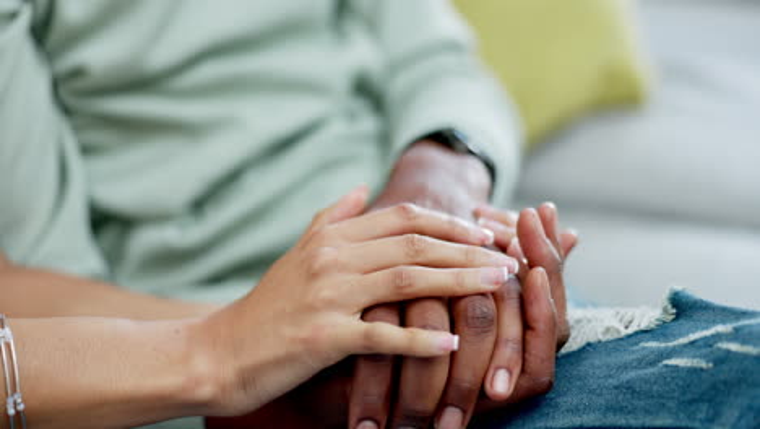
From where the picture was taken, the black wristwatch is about 80.0 cm away.
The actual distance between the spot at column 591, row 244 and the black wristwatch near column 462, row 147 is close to 22.2 cm.
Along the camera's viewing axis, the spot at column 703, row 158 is 106.2 cm out.
